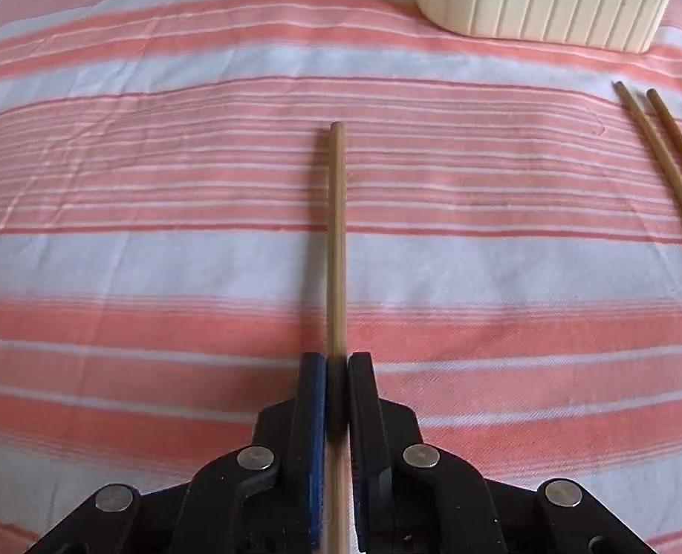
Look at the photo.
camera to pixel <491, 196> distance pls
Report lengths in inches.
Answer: The camera is 6.3 in from pixel <491, 196>.
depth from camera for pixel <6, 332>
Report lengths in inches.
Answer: It's about 5.1 in away.
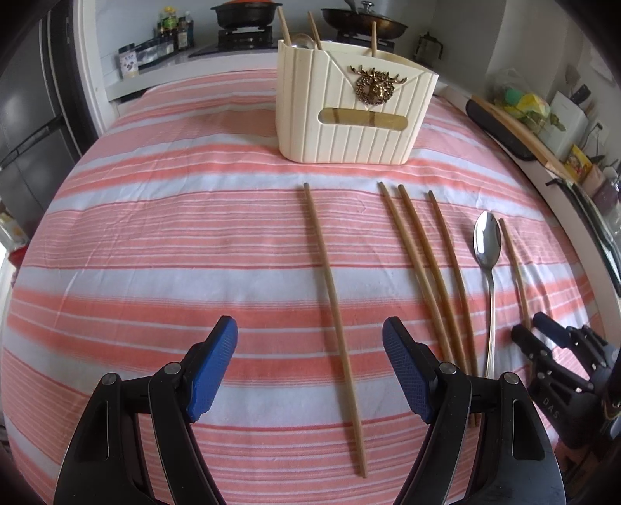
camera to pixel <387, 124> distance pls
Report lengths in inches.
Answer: The camera is 8.4 in from pixel <387, 124>.
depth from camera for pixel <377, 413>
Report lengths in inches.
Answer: It's about 4.7 in away.
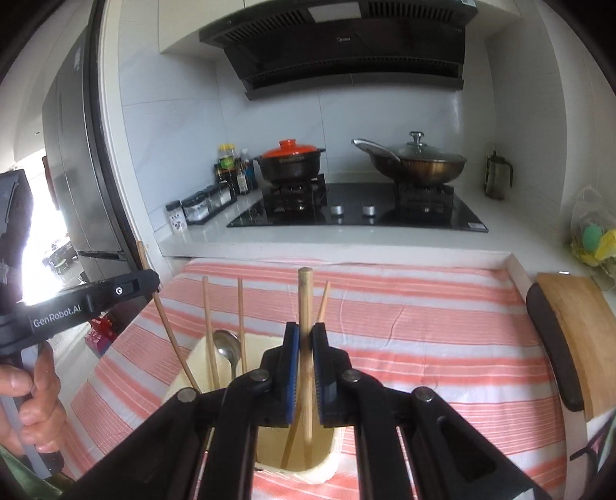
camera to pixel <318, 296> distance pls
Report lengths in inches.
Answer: The camera is 18.2 in from pixel <318, 296>.
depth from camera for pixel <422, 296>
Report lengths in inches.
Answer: It's about 16.3 in away.
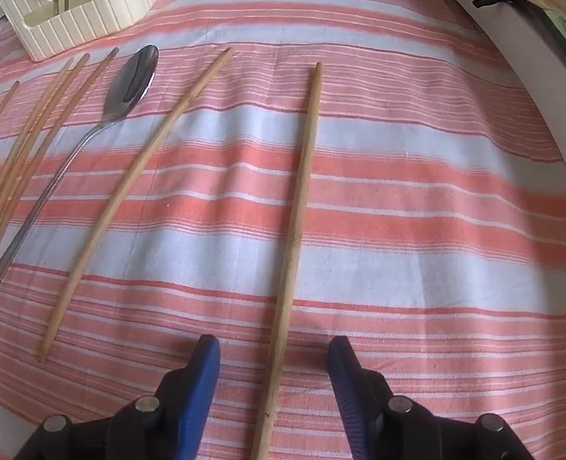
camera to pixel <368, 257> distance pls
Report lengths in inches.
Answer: The camera is 5.5 in from pixel <368, 257>.
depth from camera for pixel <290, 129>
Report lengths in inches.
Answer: It's about 6.8 in away.
